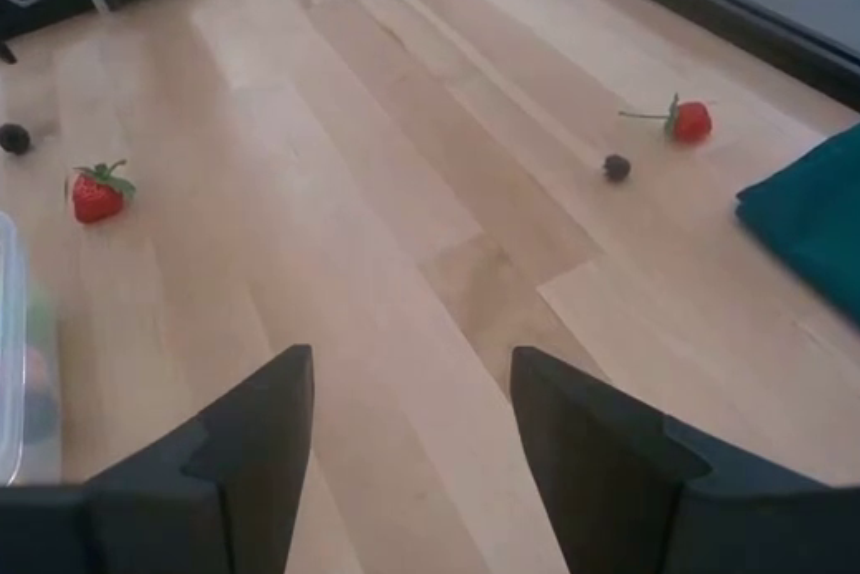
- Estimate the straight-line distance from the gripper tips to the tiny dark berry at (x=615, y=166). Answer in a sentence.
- The Euclidean distance from the gripper fingertips to the tiny dark berry at (x=615, y=166) is 269 mm.
